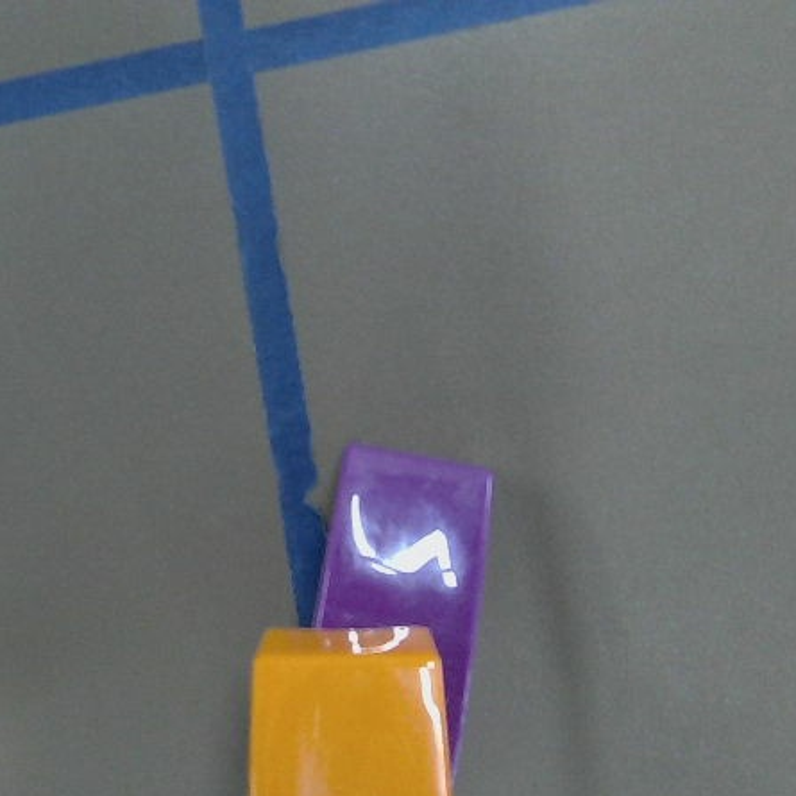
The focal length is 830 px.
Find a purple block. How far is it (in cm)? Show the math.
Pixel: (410, 532)
Edge pixels: (320, 593), (476, 618)
Size in pixels = √((476 − 320)² + (618 − 593)²) = 158 px
Actual size ≈ 3.5 cm
Distance from the camera = focal length × actual size ÷ size in pixels = 830 × 3.5 ÷ 158 = 18.4 cm
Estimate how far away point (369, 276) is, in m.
0.188
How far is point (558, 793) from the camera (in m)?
0.189
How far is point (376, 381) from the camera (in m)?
0.189
